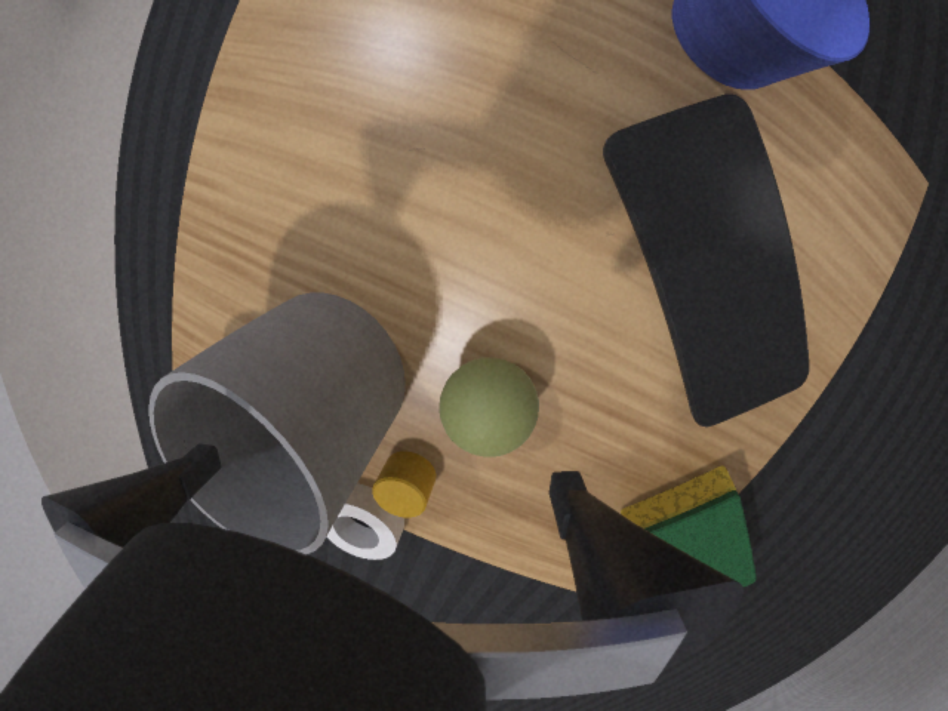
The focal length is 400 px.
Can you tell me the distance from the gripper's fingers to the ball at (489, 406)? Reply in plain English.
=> roughly 6.1 cm
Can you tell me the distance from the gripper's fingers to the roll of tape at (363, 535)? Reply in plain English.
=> roughly 18.0 cm
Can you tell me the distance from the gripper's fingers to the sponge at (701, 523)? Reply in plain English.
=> roughly 17.5 cm
